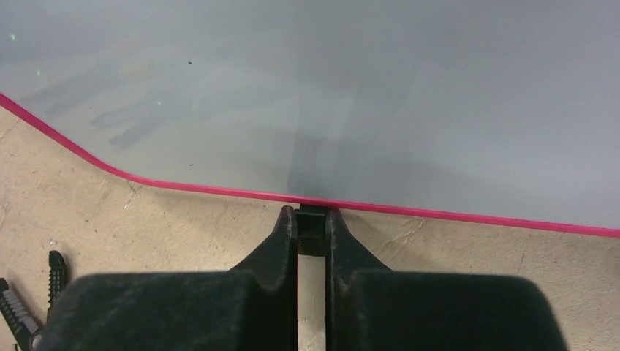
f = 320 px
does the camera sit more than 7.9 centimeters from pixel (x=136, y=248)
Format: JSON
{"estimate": true}
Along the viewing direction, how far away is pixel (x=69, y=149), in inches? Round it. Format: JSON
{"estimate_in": 7}
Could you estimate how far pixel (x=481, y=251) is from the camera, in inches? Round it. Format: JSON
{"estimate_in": 6}
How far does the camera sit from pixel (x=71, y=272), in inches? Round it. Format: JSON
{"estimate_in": 7}
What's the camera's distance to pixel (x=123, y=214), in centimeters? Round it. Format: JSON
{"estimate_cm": 18}
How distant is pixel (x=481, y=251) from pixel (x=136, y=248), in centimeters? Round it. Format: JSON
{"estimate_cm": 18}
